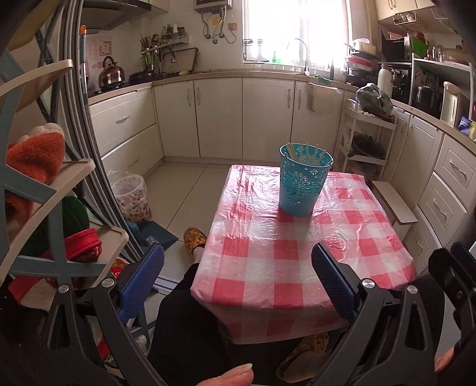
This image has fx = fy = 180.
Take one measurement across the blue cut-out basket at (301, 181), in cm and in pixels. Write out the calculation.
Real size ≈ 16.5 cm
Edges: (305, 216), (306, 154)
Size in the image = √((306 − 305)² + (216 − 154)²) = 62 px
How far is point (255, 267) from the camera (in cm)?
34.3
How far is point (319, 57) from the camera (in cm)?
130.6
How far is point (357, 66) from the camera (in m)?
0.998
